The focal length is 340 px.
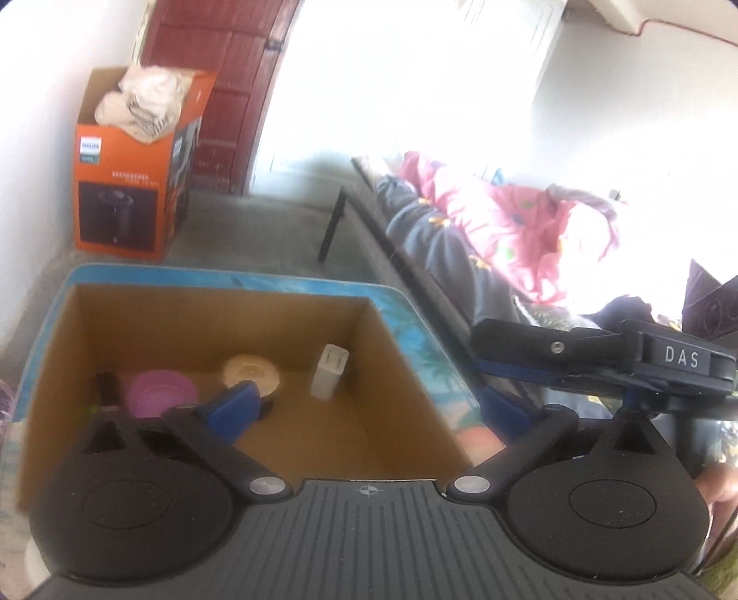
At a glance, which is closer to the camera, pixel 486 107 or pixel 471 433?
pixel 471 433

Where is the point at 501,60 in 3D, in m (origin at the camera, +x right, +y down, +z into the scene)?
(0.851, -1.576, 1.704)

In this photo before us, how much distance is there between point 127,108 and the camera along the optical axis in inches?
31.96

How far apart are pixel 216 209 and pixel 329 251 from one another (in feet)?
2.143

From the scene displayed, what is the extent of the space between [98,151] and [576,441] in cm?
135.6

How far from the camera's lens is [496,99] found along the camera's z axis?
187.9 centimetres

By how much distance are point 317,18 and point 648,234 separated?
1.772m

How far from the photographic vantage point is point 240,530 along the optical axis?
47 millimetres

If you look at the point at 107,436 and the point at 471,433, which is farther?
the point at 471,433

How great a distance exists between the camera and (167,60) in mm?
1216

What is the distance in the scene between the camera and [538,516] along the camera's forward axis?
48 mm

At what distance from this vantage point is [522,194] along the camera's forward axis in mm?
1165

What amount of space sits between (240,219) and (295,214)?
35.2 centimetres

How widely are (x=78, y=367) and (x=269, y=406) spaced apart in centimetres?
19.3

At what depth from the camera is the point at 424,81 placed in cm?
170.2

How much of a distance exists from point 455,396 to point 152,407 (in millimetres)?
366

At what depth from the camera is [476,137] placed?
2017 mm

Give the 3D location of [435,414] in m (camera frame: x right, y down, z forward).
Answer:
(0.053, 0.089, 0.268)

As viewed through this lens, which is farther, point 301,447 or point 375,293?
point 375,293

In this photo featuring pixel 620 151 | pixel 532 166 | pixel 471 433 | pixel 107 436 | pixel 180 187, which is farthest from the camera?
pixel 532 166

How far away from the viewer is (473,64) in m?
1.694

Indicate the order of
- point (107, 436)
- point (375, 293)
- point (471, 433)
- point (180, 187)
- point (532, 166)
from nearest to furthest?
point (107, 436), point (471, 433), point (375, 293), point (180, 187), point (532, 166)

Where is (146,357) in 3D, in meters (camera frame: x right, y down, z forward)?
(-0.228, 0.054, 0.298)
